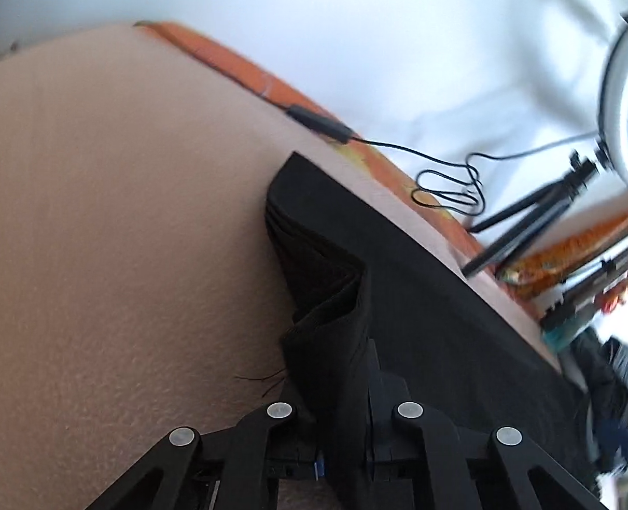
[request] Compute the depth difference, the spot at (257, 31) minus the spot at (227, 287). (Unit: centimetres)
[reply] 16.7 cm
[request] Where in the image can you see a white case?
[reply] no white case in view
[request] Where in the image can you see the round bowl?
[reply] not in the image
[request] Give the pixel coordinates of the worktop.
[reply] (93, 232)
